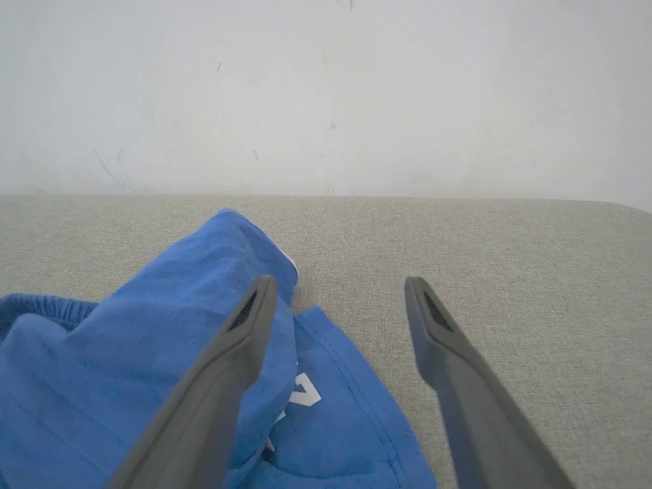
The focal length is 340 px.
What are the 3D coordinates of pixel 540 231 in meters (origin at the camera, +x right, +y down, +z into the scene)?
(0.228, -0.013, 0.344)

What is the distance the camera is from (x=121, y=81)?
0.473 meters

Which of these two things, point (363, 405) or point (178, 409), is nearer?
point (178, 409)

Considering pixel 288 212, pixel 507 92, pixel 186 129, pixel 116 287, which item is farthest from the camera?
pixel 186 129

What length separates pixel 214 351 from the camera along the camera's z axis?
78 mm

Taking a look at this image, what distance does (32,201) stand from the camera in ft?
1.445

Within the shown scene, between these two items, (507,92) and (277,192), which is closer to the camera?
(507,92)

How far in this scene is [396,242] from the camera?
1.071 feet

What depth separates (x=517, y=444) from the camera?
0.059m

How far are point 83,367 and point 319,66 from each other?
424mm

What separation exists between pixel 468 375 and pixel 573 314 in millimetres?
241

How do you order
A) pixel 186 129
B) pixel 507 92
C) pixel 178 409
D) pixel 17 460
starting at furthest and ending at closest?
pixel 186 129 → pixel 507 92 → pixel 17 460 → pixel 178 409

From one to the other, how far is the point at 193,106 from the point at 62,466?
0.470 meters

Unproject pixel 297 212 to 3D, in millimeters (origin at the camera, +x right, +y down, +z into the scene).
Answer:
(-32, -35, 378)

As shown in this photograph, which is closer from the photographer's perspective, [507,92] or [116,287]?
[116,287]

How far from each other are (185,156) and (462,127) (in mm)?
428

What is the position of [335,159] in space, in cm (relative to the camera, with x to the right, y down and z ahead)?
(1.4, -13.4, 52.6)

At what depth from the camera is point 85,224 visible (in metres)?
0.372

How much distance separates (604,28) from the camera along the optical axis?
1.245 feet

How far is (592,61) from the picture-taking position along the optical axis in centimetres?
40.5

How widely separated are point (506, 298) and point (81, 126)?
62.7cm

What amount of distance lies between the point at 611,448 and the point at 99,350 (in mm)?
267

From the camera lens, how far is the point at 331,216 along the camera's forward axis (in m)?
0.372
